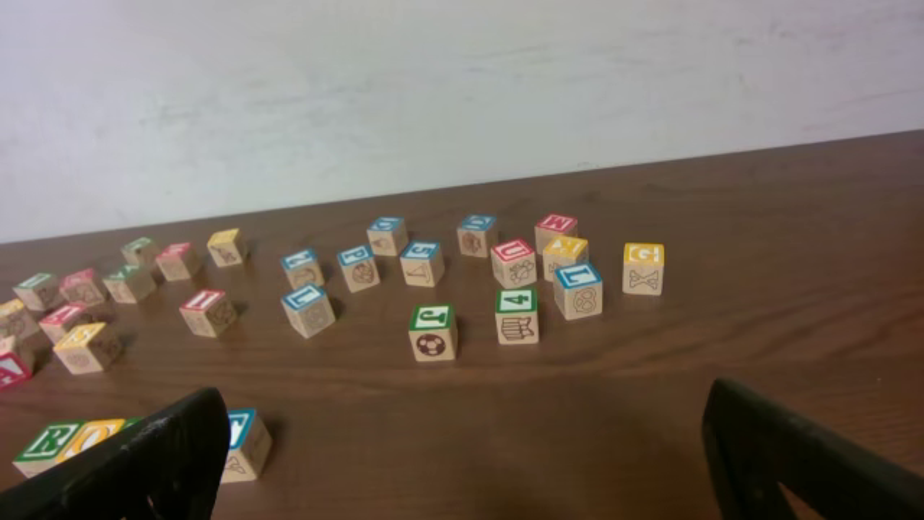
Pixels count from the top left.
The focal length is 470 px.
gap fingertips the block at pixel column 643, row 254: 31.7 cm.
sideways alignment to the yellow-faced cube at pixel column 88, row 348: Left by 30.8 cm.
the yellow-faced cube at pixel column 88, row 348 forward distance from tips along the gripper's axis: 24.5 cm.
